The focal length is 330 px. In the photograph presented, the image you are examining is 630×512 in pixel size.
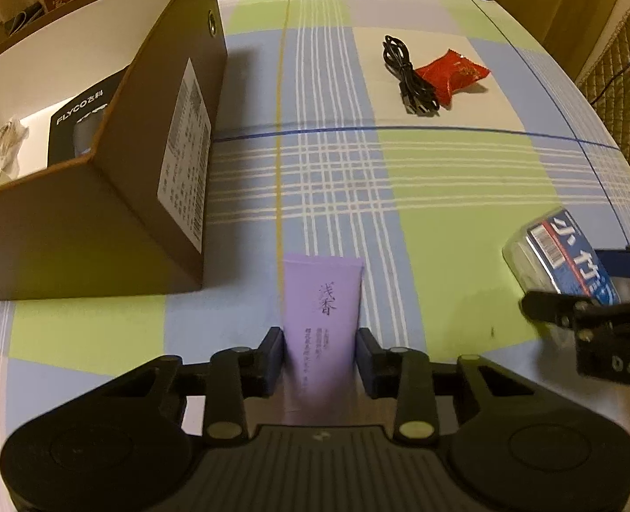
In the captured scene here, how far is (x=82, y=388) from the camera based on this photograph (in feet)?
0.51

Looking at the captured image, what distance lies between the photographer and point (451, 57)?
245 millimetres

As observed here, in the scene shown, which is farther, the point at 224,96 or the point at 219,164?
the point at 224,96

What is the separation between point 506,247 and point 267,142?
0.602 feet

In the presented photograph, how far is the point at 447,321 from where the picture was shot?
0.584 ft

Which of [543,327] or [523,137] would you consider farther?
[523,137]

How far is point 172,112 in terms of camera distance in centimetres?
13.7

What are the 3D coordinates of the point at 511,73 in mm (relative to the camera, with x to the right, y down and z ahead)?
(224, -210, 285)

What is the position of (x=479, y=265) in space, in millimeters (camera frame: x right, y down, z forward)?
(105, 6, 192)

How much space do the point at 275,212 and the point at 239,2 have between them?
36.2cm

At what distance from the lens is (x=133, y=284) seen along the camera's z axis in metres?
0.16

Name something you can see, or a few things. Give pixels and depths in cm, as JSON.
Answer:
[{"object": "open cardboard box", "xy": [109, 189], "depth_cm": 8.9}, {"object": "purple tube", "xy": [322, 312], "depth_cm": 12.9}]

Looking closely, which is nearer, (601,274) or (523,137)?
(601,274)

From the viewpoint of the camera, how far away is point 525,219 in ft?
0.68

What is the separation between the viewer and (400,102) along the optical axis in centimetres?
25.2

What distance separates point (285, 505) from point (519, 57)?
18.66 inches

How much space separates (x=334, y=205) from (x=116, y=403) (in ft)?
0.57

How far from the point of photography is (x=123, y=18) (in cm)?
20.7
